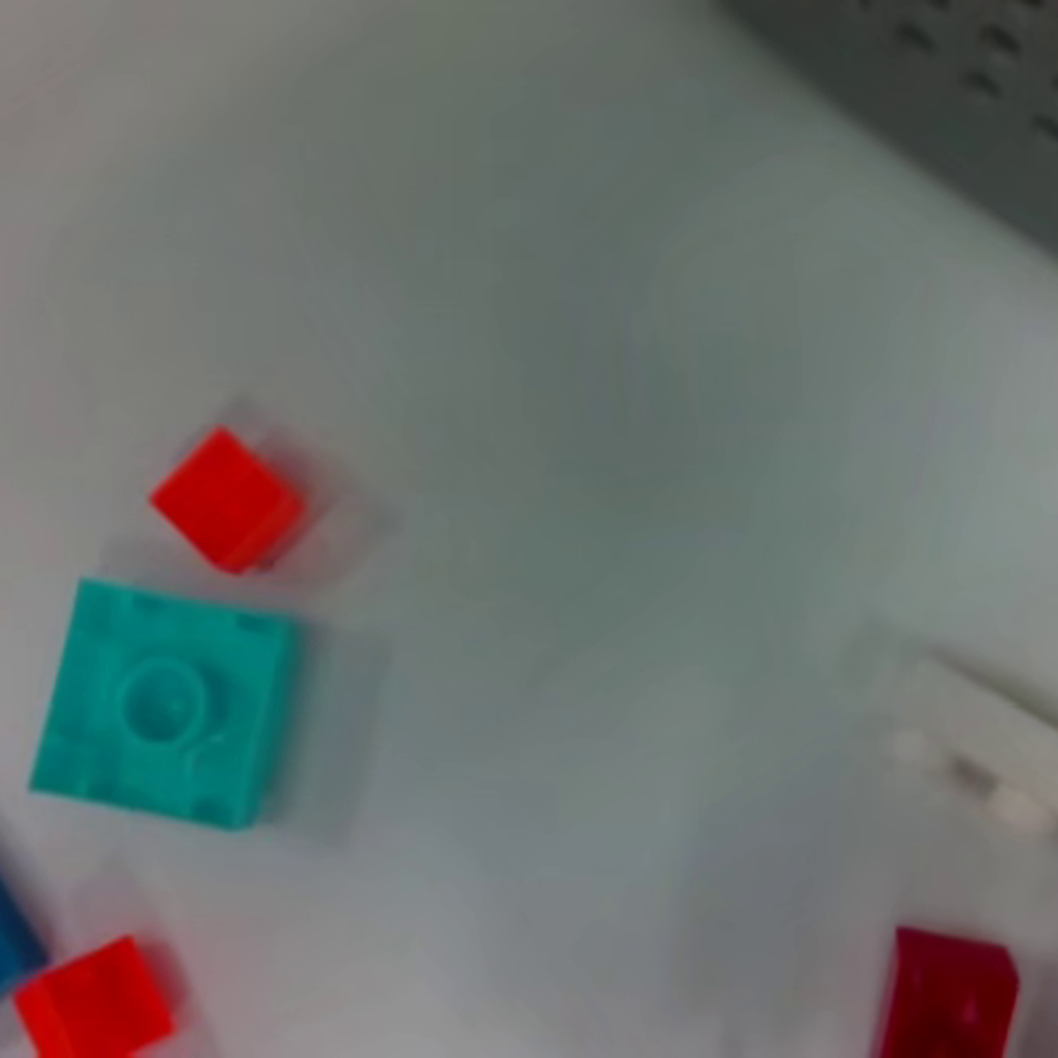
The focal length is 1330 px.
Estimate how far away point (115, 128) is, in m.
0.218
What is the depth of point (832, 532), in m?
0.198
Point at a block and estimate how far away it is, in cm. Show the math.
Position in the image: (948, 995)
Opposite edges: (885, 990), (1015, 1014)
Span in pixels = √((1015 - 885)² + (1014 - 990)²) = 132 px
Actual span ≈ 1.7 cm
Distance = focal length · actual span / span in pixels = 1330 · 1.7 / 132 = 17.1 cm
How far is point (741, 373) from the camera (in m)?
0.203
